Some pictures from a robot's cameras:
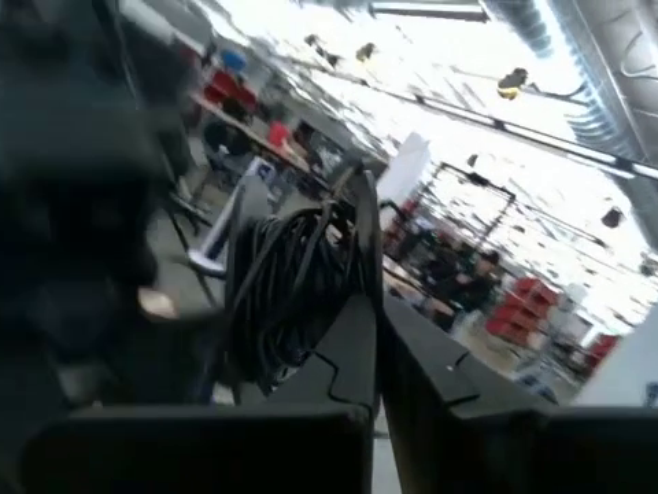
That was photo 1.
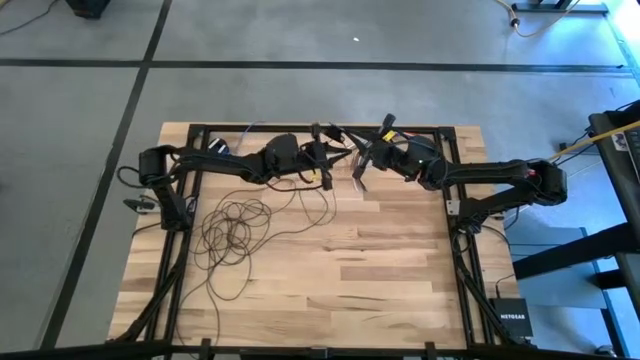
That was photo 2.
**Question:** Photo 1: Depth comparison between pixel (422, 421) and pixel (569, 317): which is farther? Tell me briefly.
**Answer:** Probably pixel (569, 317).

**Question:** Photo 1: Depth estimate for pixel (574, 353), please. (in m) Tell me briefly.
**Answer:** Estimated at 4.34 metres.

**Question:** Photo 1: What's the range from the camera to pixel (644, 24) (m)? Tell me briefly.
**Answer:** Roughly 2.60 metres from the viewpoint.

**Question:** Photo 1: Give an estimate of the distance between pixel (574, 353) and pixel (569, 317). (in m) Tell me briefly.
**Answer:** ~0.36 metres

